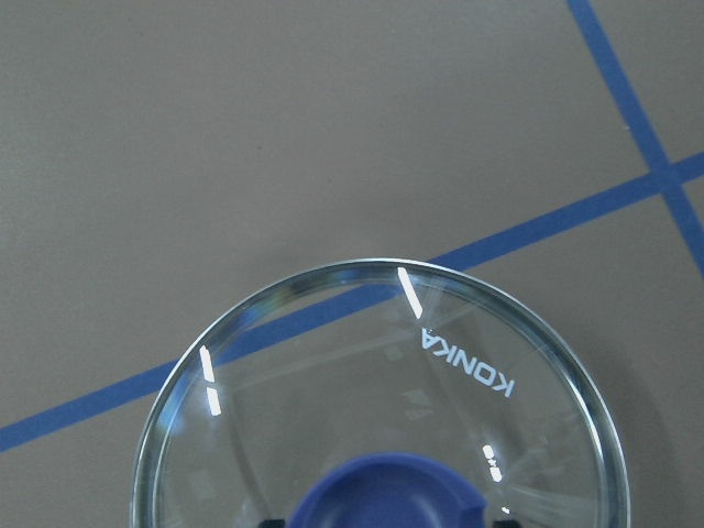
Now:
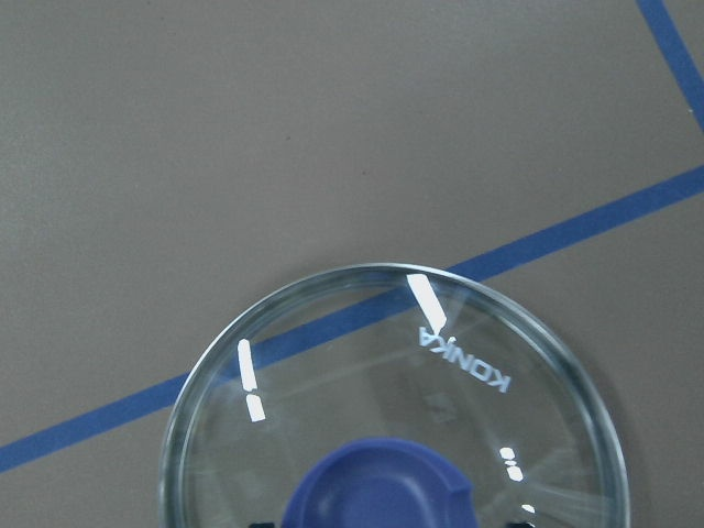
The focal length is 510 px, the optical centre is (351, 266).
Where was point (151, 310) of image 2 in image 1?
[131, 306]
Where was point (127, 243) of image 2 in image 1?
[109, 244]
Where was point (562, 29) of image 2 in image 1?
[513, 51]
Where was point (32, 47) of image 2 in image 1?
[20, 58]
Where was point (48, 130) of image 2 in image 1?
[35, 136]
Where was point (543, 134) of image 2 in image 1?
[494, 148]
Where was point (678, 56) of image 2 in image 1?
[616, 78]
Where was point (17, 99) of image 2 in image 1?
[5, 107]
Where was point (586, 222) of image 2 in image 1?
[531, 228]
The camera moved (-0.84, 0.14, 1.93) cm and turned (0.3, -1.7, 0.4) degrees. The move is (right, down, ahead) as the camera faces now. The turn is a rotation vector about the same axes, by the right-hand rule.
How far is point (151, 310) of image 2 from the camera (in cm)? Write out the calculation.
Same point in image 1: (131, 306)
Lens distortion: small
Without the rotation = (131, 306) rotated by (-0.3, 1.7, -0.4) degrees = (149, 310)
Disparity in x = 149 - 151 = -2 px, too small to triangulate
Depth ≈ 21.7 cm
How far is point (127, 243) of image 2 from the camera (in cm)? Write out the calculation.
Same point in image 1: (109, 244)
Lens distortion: small
Without the rotation = (109, 244) rotated by (-0.3, 1.7, -0.4) degrees = (127, 249)
Disparity in y = 249 - 243 = 6 px, too small to triangulate
Depth ≈ 22.1 cm
